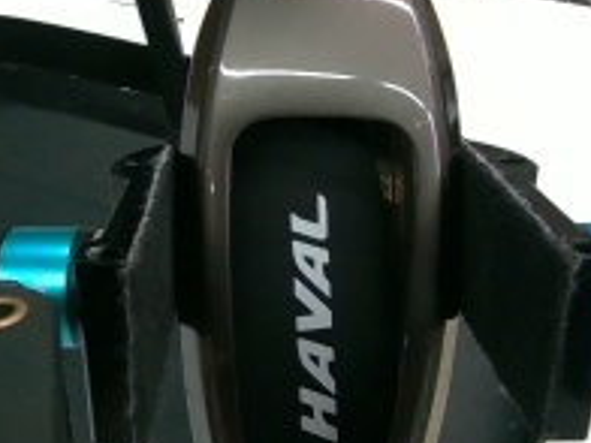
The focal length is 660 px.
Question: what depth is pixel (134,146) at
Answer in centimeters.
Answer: Depth: 26.3cm.

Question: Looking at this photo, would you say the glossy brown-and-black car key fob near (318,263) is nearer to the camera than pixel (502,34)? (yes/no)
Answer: yes

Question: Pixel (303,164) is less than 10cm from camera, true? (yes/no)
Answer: yes

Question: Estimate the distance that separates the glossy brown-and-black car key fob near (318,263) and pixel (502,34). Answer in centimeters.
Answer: About 27.7cm apart.

